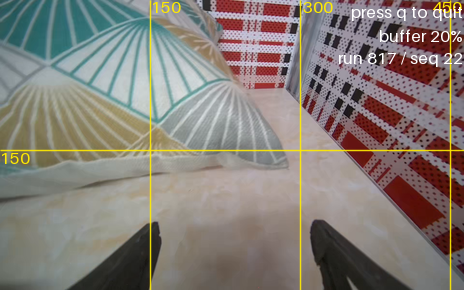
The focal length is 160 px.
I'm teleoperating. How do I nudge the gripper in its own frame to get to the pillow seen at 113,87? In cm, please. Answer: left: 8.7, up: 6.9, forward: 5.7
